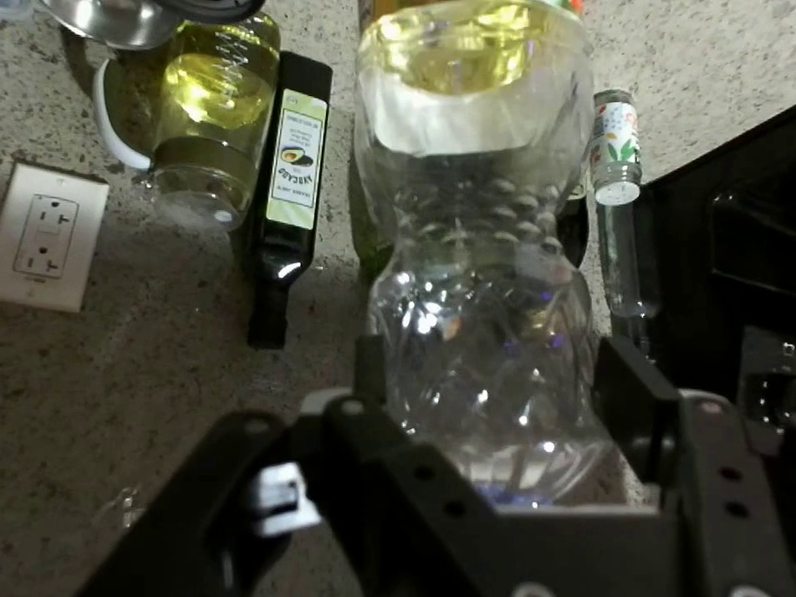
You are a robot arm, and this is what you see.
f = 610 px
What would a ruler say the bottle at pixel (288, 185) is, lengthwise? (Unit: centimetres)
26.8 cm

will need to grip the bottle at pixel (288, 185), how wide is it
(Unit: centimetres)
5.2 cm

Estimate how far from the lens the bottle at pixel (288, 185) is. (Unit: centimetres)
52.3 cm

